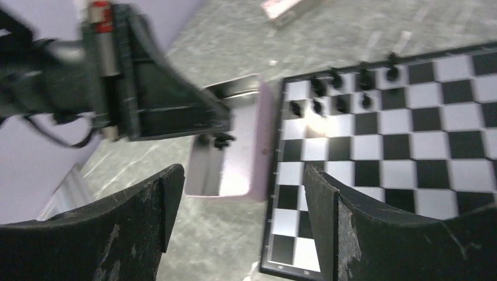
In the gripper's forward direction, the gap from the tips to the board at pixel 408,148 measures 9.3 cm.
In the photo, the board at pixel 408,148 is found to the right of the gripper.
